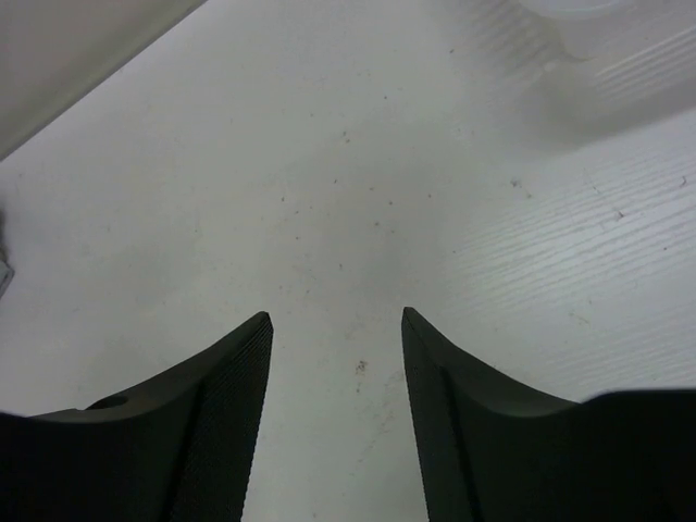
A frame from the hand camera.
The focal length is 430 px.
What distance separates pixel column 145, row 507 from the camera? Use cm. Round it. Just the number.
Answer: 6
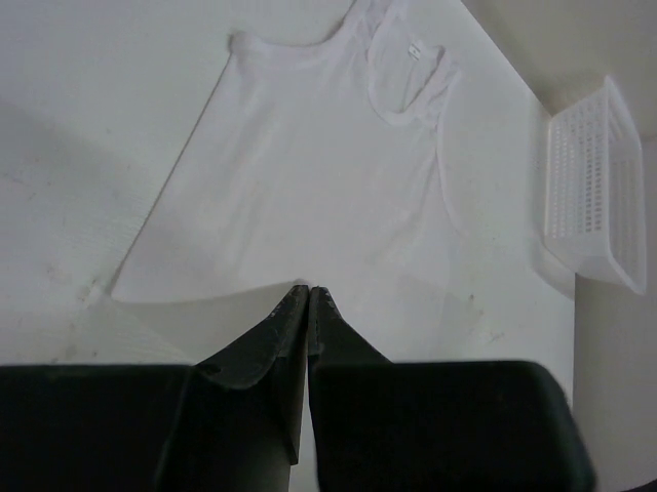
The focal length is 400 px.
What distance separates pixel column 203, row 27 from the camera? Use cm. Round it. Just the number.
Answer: 31
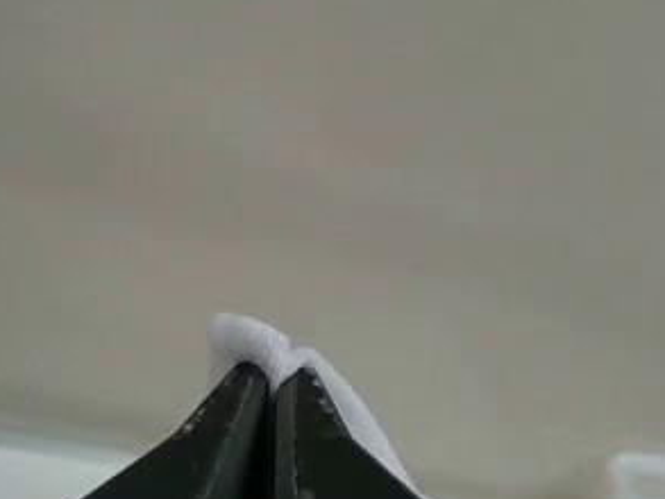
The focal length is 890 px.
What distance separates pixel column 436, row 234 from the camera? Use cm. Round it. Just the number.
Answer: 66
